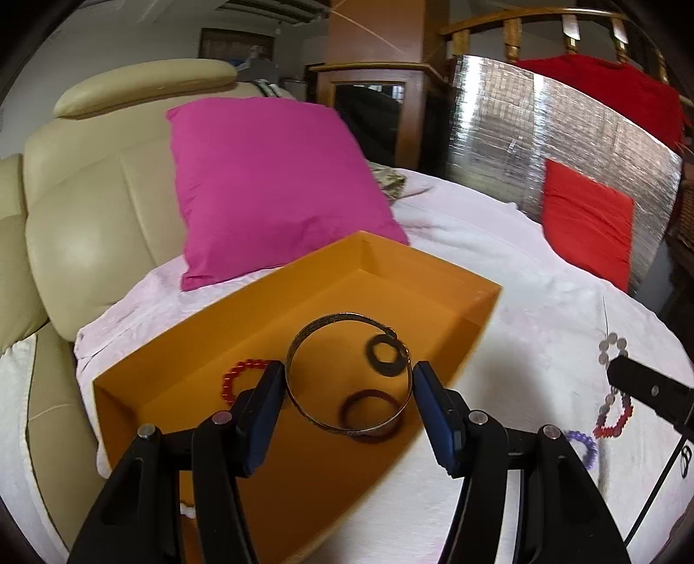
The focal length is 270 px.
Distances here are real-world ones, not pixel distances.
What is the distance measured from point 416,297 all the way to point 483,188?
2.690 ft

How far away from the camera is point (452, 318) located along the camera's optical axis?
30.6 cm

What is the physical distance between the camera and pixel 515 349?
268 mm

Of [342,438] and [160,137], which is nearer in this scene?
[342,438]

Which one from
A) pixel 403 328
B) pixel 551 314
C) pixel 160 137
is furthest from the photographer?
pixel 160 137

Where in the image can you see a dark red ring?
(347,410)

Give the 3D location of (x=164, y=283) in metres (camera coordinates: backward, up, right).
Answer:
(-0.326, 0.022, -0.267)

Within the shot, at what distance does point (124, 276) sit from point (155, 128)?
331mm

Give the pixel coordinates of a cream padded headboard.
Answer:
(86,217)

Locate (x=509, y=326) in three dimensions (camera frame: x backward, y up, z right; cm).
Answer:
(-30.2, -3.7, 21.4)

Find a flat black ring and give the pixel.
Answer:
(373,360)

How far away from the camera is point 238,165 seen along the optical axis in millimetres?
326

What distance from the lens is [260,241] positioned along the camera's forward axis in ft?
1.125

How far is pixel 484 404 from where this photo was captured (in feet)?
0.690

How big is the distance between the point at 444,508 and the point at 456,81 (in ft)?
3.835

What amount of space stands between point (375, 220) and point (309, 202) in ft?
0.417

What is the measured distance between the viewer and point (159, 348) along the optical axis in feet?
0.622

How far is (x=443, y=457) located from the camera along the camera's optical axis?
0.071 m

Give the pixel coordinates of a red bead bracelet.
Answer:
(236, 373)

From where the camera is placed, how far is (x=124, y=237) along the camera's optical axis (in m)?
0.303

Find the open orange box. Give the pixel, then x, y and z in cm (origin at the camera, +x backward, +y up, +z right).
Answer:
[433, 260], at (-30.1, 4.4, 10.3)

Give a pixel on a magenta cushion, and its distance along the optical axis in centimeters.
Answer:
(269, 182), 34.3 centimeters
